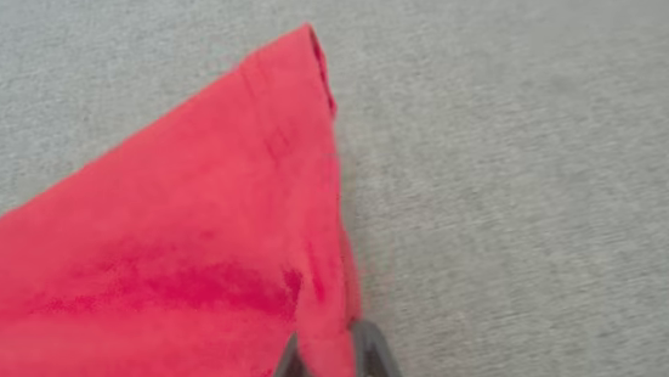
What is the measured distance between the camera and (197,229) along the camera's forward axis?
0.520 ft

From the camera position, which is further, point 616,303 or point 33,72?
point 33,72

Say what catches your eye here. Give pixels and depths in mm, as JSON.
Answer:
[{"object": "red garment", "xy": [63, 365], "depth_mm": 145}]

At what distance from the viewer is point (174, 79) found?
23.1 centimetres

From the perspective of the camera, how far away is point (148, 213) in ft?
0.542

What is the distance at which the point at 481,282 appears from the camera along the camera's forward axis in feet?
0.501

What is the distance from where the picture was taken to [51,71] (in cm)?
24.9

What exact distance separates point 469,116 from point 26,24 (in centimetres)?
20.3

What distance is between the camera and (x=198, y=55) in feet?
0.784

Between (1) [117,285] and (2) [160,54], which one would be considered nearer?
(1) [117,285]

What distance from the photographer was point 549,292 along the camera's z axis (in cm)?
14.8

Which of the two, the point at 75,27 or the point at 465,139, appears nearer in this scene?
the point at 465,139

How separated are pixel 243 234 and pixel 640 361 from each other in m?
0.102

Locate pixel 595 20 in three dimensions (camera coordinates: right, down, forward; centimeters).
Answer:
(9.4, -5.9, 22.5)

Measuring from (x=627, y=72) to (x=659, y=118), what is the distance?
23mm

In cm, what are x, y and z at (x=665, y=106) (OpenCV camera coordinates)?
(10.3, -2.6, 18.9)

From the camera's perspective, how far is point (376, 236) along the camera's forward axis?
0.167 metres

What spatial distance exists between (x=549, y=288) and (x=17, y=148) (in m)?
0.183
